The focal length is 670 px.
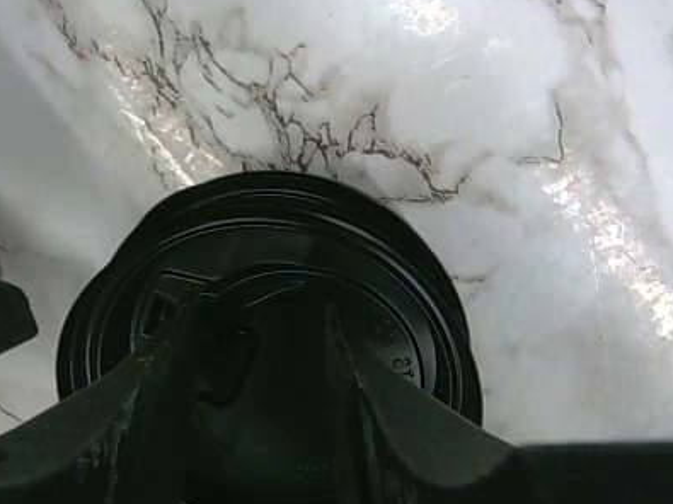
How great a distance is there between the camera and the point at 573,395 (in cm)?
18.5

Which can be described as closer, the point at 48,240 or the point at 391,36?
the point at 391,36

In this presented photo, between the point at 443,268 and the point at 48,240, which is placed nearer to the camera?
the point at 443,268

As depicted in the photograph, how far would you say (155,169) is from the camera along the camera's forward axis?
0.180 m

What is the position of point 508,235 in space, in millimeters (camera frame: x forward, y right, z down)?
(176, 44, -4)

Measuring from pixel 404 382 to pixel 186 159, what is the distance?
0.101 m

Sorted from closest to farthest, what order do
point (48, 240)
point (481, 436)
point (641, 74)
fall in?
point (481, 436) < point (641, 74) < point (48, 240)

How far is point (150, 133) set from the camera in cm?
17.7

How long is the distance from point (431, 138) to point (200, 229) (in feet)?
0.206

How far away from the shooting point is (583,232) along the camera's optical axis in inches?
6.85

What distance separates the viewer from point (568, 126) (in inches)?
6.62

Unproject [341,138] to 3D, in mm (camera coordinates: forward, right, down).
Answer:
(173, 1, -29)

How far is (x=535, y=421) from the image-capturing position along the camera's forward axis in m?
0.188

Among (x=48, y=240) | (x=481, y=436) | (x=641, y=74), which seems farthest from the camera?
(x=48, y=240)

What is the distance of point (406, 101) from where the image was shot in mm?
170

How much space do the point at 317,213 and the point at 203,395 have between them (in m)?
0.055

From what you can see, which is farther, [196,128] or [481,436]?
[196,128]

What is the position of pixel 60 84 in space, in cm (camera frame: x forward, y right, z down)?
(17.6, -7.5, -4.6)

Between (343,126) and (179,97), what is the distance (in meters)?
0.044

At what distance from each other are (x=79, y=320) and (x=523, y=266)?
0.372 ft

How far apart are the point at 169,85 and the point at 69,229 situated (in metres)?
0.051

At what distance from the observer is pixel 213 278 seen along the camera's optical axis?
0.160 meters

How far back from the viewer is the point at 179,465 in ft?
0.424
